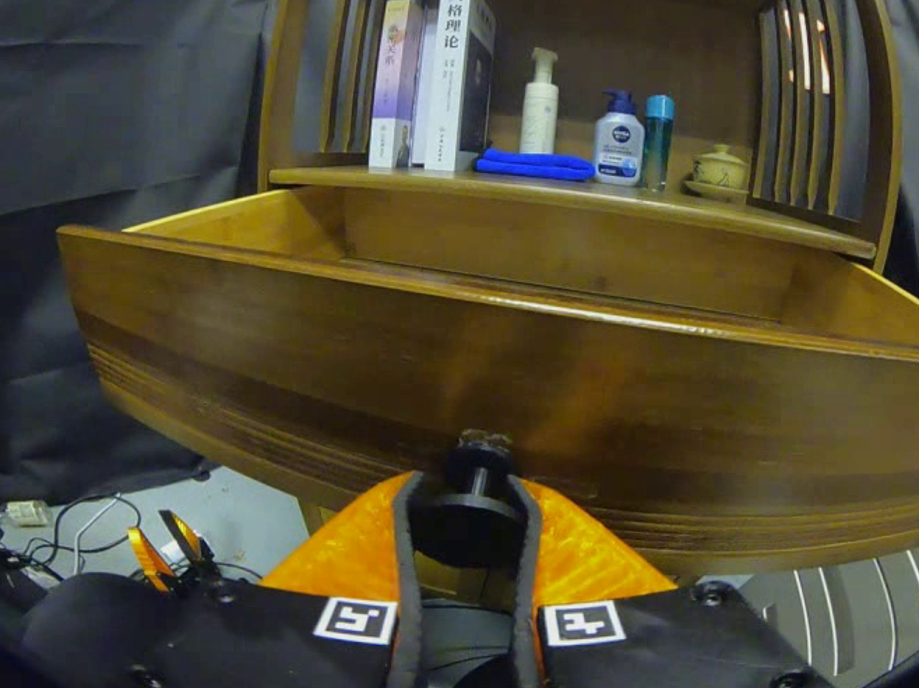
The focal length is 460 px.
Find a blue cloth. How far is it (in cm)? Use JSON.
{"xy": [545, 166], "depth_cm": 49.5}
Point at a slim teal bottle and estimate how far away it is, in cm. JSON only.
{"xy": [657, 127], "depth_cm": 50.3}
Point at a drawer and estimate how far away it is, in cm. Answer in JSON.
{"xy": [756, 406], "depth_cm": 13.5}
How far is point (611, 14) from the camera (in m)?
0.540
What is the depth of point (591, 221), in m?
0.430
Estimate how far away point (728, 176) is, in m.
0.498
